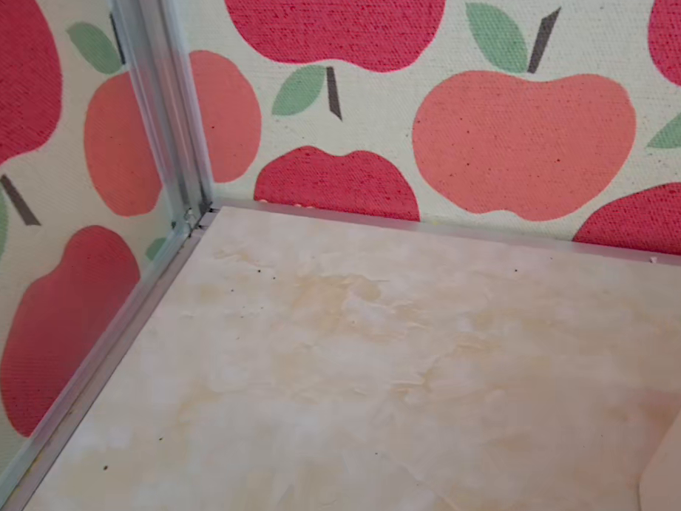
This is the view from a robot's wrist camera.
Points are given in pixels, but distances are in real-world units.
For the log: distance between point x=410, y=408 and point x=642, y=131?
30.3 centimeters
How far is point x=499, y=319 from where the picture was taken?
40.2 centimeters
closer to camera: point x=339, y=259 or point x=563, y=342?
point x=563, y=342
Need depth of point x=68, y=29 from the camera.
39.9 centimeters
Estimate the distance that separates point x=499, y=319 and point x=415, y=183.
17.0 centimeters
